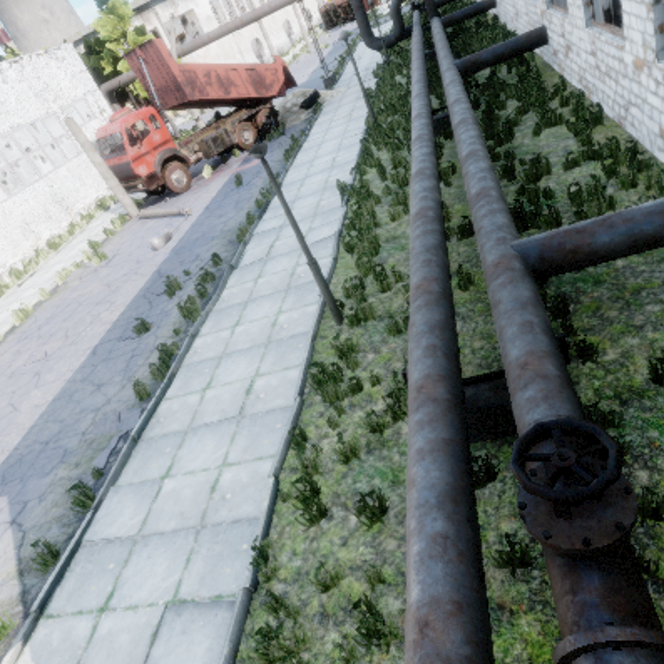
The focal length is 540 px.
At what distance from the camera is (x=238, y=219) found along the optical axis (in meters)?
17.6

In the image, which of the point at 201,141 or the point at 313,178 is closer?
the point at 313,178

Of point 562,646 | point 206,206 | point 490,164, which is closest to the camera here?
point 562,646

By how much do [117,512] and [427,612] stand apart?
5.68 metres

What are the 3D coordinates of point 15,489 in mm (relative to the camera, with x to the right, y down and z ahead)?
(-5572, 2774, 9496)

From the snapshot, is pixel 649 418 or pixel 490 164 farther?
pixel 490 164

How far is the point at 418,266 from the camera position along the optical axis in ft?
24.5

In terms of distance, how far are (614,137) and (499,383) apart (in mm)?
7328

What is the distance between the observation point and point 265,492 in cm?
697

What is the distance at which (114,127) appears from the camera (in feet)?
73.7

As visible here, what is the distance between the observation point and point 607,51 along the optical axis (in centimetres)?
1123

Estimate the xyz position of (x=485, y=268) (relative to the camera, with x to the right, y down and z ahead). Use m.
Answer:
(2.01, -0.83, 6.97)

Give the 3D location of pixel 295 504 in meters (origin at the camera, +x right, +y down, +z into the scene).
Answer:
(-0.45, 2.13, 6.60)

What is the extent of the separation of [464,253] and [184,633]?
748 centimetres

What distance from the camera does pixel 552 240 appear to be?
265 inches

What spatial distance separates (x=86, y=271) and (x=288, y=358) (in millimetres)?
13623

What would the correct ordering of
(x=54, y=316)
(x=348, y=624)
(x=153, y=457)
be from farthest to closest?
(x=54, y=316) > (x=153, y=457) > (x=348, y=624)

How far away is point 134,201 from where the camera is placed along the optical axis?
25828mm

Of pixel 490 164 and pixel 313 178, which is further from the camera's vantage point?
pixel 313 178

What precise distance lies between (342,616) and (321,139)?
20130mm

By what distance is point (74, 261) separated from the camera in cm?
2136

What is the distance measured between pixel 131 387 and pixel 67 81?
2783 cm

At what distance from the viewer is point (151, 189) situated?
23.2 meters
